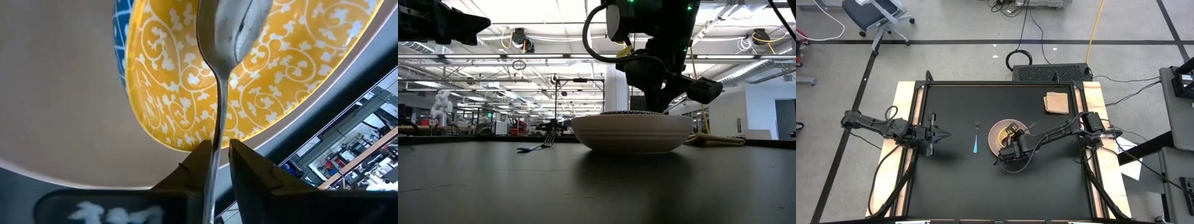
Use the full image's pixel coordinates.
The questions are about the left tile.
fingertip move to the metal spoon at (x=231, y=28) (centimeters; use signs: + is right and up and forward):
(0, 6, 0)
